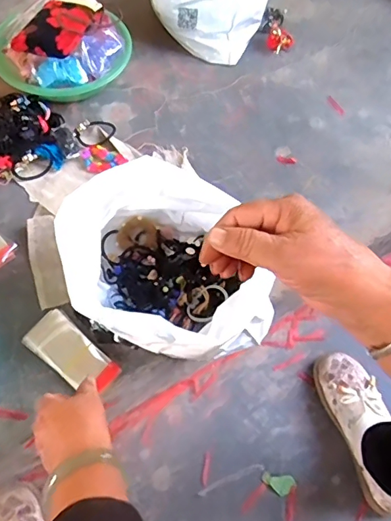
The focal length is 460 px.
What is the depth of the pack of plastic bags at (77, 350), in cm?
60.8
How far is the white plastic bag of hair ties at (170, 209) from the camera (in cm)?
59.4
